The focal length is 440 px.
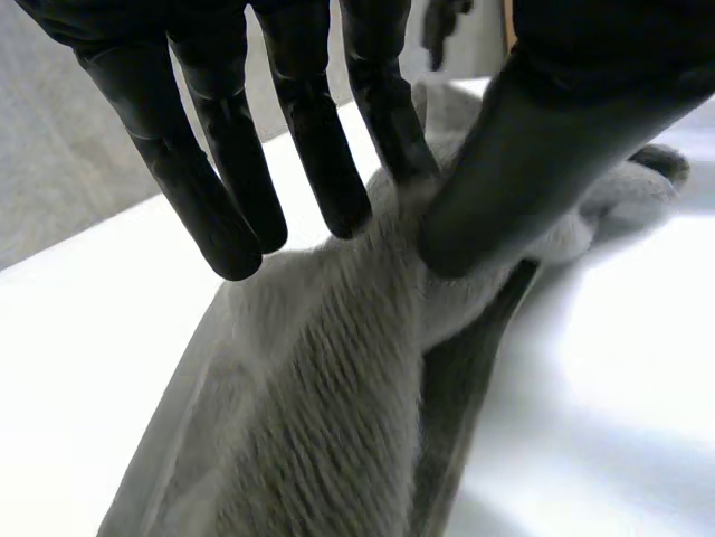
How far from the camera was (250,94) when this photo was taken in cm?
81.8

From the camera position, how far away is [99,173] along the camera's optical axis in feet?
2.233

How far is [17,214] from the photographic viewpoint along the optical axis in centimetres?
62.1

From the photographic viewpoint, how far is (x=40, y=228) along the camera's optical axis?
2.112 feet

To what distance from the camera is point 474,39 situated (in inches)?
46.19

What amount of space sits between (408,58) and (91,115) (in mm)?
710

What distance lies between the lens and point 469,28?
1.147 metres

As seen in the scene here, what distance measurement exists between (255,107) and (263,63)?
3.27 inches

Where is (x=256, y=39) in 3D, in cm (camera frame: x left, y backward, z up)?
(18.8, -80.2, 42.8)

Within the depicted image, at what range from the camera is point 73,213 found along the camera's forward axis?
0.666 metres

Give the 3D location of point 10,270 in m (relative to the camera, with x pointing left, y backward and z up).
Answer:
(0.488, -0.609, 0.003)

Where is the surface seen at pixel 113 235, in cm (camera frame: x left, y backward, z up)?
(34.2, -60.8, 5.1)

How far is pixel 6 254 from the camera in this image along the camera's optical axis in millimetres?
623

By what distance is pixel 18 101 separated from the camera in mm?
597

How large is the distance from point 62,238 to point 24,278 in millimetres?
121
